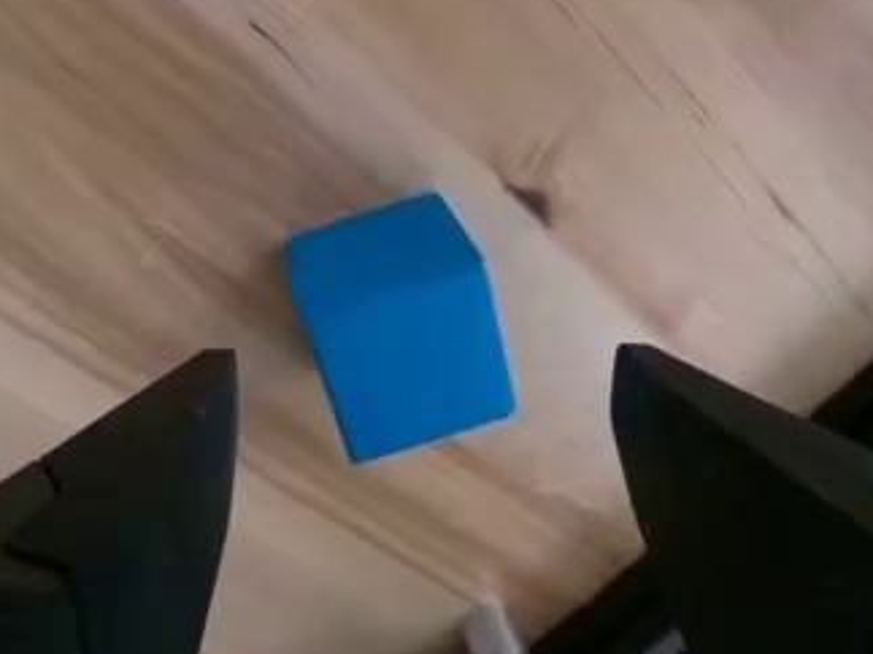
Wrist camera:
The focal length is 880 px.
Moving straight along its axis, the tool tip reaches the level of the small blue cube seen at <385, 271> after 3.3 cm.
